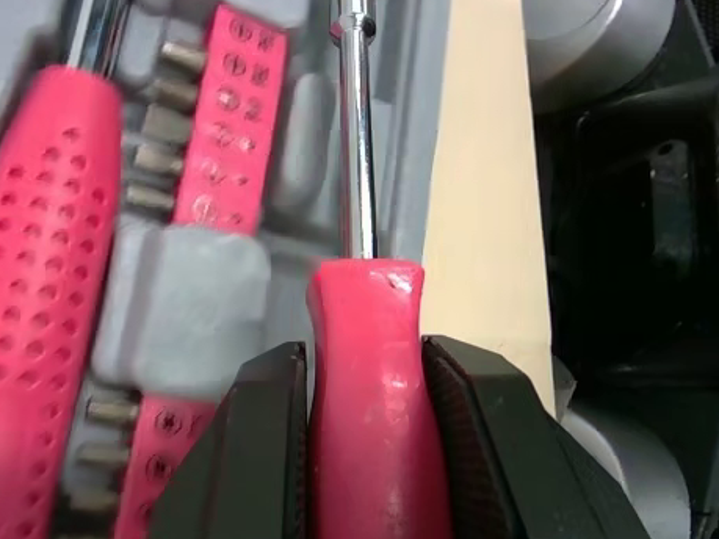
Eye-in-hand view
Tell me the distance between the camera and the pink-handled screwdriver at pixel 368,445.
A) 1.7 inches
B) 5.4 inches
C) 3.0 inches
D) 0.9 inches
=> C) 3.0 inches
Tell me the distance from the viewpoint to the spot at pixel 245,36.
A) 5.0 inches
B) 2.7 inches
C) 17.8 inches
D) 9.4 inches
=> A) 5.0 inches
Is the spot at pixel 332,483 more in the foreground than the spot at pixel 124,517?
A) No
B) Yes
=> B) Yes
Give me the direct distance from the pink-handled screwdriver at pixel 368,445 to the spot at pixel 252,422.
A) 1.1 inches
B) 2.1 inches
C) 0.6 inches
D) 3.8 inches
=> C) 0.6 inches
